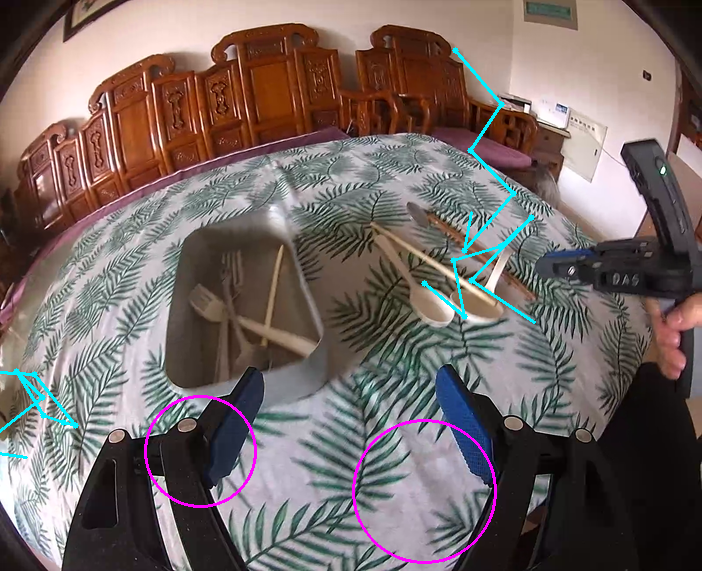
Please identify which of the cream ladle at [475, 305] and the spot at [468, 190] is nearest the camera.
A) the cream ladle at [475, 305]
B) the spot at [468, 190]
A
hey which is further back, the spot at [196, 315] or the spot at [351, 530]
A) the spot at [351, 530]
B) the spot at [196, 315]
B
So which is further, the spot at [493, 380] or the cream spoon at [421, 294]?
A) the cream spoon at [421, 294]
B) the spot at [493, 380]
A
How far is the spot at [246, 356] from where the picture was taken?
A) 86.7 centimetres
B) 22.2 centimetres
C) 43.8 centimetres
B
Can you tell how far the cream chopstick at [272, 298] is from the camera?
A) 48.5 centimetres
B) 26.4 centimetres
B
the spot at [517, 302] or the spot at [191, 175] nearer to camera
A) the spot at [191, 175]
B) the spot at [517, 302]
B
